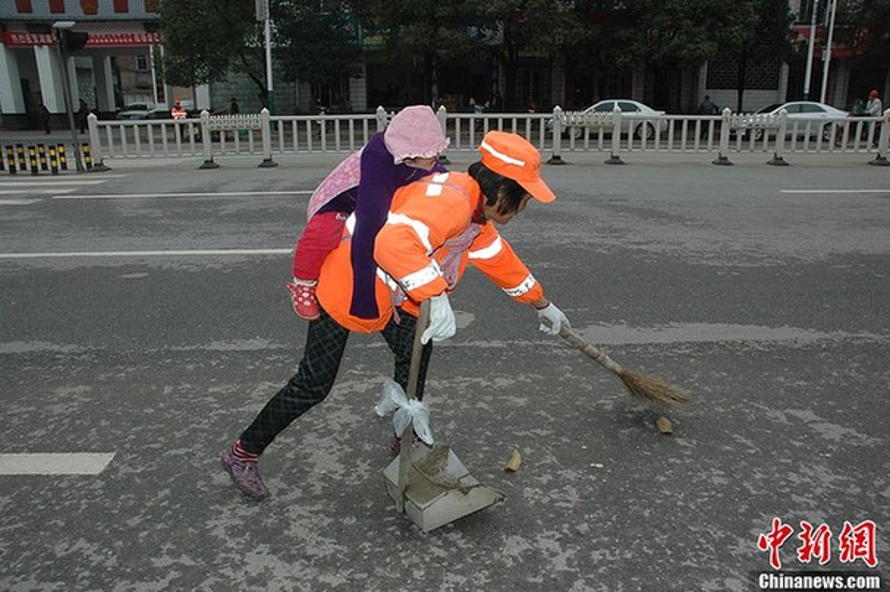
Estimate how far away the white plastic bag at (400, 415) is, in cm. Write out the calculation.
Edge pixels: (379, 400), (434, 442)
Real span ≈ 24.3 cm
Apparent span = √((434 - 379)² + (442 - 400)²) = 69 px
Focal length ≈ 740 px
Distance = focal length · real span / apparent span = 740 · 24.3 / 69 = 260.6 cm
